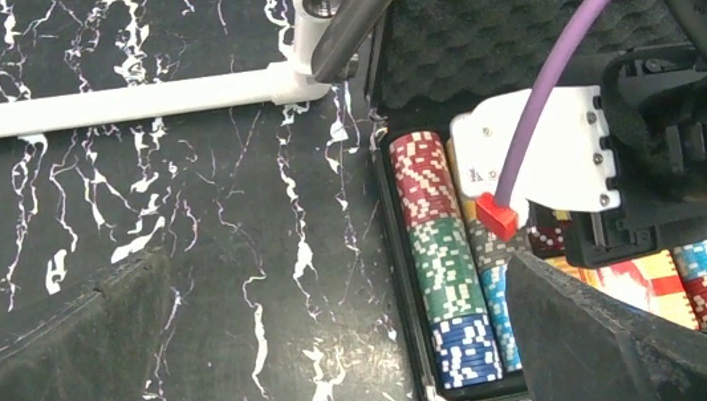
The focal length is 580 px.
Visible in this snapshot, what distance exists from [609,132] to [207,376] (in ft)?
0.956

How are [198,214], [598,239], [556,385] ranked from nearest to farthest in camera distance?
[556,385], [598,239], [198,214]

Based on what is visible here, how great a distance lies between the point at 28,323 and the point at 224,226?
33.8 centimetres

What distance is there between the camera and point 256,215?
1.419 feet

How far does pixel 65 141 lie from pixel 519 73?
35.2 centimetres

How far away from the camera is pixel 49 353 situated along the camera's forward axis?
8.9cm

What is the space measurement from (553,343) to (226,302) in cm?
32.0

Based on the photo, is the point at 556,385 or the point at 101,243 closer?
the point at 556,385

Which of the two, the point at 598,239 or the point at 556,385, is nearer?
the point at 556,385

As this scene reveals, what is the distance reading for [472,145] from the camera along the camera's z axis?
26.5 cm

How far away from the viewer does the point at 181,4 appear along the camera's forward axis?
19.75 inches

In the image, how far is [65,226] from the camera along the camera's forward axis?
41.9cm

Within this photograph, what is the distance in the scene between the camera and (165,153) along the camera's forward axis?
0.447 metres

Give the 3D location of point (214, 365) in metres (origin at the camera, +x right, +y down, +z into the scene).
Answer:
(-0.095, 0.113, 0.390)

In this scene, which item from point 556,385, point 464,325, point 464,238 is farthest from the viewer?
point 464,238

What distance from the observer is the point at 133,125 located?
0.454 metres

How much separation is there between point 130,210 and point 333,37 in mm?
216

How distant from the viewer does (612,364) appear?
9.3 cm

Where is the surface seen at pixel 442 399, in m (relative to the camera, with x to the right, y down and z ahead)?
(0.056, 0.125, 0.362)

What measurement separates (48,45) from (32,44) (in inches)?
0.54

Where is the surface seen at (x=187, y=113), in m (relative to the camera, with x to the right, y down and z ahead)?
(-0.134, -0.070, 0.461)

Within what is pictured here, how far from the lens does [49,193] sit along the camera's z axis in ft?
1.403

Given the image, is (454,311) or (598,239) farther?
(454,311)
